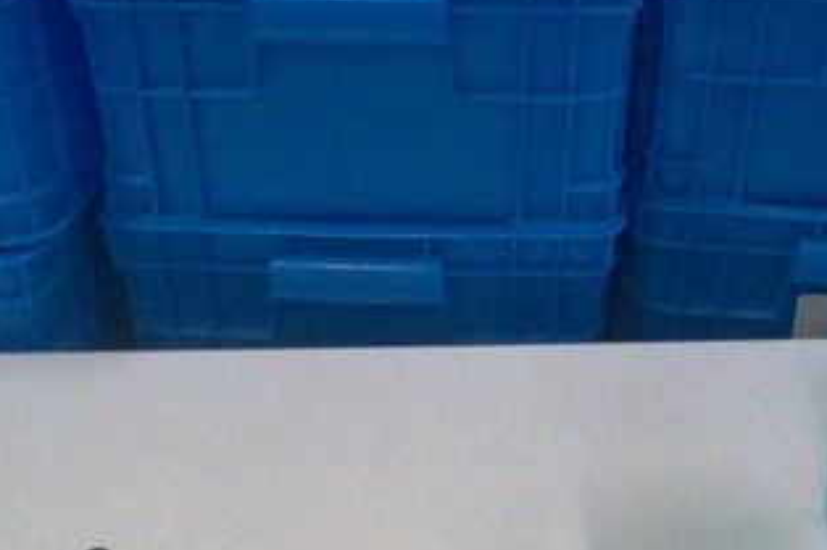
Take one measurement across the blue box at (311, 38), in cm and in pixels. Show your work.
Real size ≈ 28.5 cm
Endpoints: (90, 38), (630, 38)
Size in pixels = 630 - 90 = 540 px
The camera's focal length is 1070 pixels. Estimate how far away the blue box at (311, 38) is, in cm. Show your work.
Distance from the camera = focal length · real size / size in pixels = 1070 · 28.5 / 540 = 56.5 cm
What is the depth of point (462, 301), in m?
0.640
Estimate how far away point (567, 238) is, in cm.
61.8
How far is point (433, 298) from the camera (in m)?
0.623
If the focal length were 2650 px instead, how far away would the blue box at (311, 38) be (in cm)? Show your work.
Distance from the camera = focal length · real size / size in pixels = 2650 · 28.5 / 540 = 139.9 cm
